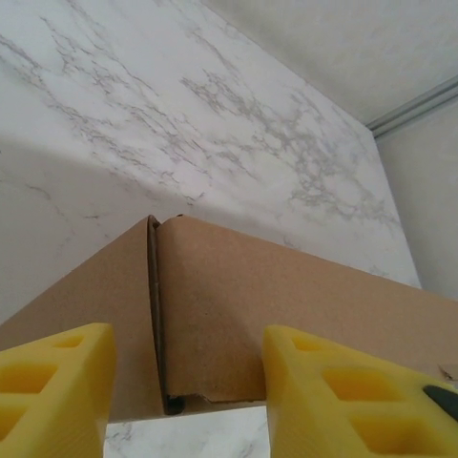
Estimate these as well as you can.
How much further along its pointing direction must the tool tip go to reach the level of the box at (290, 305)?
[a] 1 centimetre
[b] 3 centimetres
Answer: b
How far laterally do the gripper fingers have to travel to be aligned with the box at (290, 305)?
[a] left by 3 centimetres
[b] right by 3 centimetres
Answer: b
